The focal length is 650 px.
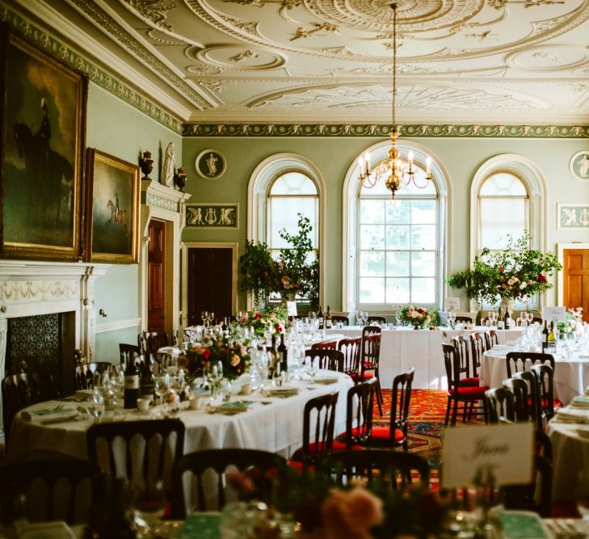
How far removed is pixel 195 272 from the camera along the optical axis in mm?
12078

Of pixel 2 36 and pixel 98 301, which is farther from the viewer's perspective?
pixel 98 301

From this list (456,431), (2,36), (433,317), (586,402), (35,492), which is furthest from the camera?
(433,317)

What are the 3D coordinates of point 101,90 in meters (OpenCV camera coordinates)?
(-2.51, -2.34, 8.45)

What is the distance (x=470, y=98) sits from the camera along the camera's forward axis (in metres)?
10.7

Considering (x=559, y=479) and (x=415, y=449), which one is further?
(x=415, y=449)

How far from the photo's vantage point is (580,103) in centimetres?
1092

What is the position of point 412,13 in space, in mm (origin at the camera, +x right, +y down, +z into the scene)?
(1284, -2788, 7066)

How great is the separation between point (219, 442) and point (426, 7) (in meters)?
5.16

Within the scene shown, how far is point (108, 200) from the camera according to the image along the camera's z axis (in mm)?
8531

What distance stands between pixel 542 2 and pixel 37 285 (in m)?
6.01

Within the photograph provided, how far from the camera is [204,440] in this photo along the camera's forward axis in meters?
4.02

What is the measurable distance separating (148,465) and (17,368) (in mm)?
3727

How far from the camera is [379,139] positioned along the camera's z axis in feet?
39.1

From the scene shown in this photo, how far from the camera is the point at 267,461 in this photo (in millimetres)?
2738

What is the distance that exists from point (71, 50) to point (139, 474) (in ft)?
18.6

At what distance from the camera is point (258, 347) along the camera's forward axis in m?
6.25

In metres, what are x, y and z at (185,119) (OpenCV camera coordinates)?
(-1.96, -2.70, 11.66)

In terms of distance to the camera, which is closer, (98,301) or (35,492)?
(35,492)

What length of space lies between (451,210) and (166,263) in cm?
518

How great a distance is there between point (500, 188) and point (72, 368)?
8459mm

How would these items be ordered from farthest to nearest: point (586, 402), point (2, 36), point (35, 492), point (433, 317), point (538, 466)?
point (433, 317) → point (2, 36) → point (586, 402) → point (35, 492) → point (538, 466)

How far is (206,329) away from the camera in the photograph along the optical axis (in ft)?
28.8
